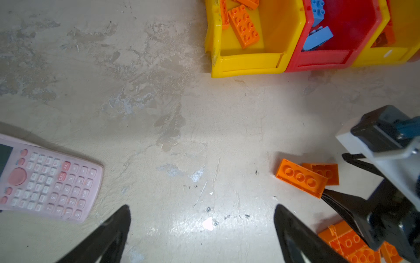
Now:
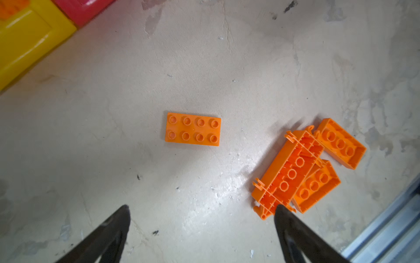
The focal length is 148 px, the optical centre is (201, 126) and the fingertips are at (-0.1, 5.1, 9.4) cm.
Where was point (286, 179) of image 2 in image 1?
[351, 240]
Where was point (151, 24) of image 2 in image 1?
[308, 90]
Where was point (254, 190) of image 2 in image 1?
[324, 231]
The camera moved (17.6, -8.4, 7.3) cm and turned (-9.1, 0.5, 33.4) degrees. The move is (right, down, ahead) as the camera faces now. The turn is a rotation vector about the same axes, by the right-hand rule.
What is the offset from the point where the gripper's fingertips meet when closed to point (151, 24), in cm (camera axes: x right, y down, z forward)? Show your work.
Match in image 1: (308, 90)
Lens distortion: small
With the camera's turn undone = (308, 90) rotated by (9.1, -0.5, -33.4) degrees = (268, 7)
Disparity in x = 268 − 151 = 117 px
Pixels from centre = 268 − 201 = 67 px
Depth = (focal length × move right − pixels from centre × move ahead) ÷ disparity = (148 × 17.6 − 67 × 7.3) ÷ 117 = (2604.8 − 489.1) ÷ 117 = 2115.7 ÷ 117 = 18.1 cm
Right of the camera ≈ -6.1 cm
Down from the camera ≈ -11.8 cm
Offset = (right, down, depth) − fingertips = (-6.1, -11.8, 18.1) − (-0.1, 5.1, 9.4) = (-6.0, -16.9, 8.7) cm
Is that point where the fingertips would close? no
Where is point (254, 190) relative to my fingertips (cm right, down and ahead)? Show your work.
Match in image 1: (324, 231)
Lens distortion: small
With the camera's turn undone = (324, 231) rotated by (9.1, -0.5, -33.4) degrees = (344, 123)
Disparity in x = 344 − 254 = 90 px
Pixels from centre = 344 − 201 = 143 px
Depth = (focal length × move right − pixels from centre × move ahead) ÷ disparity = (148 × 17.6 − 143 × 7.3) ÷ 90 = (2604.8 − 1043.9) ÷ 90 = 1560.9 ÷ 90 = 17.3 cm
Right of the camera ≈ 6.1 cm
Down from the camera ≈ 7.0 cm
Offset = (right, down, depth) − fingertips = (6.1, 7.0, 17.3) − (-0.1, 5.1, 9.4) = (6.2, 1.9, 7.9) cm
Is that point where the fingertips would close? no
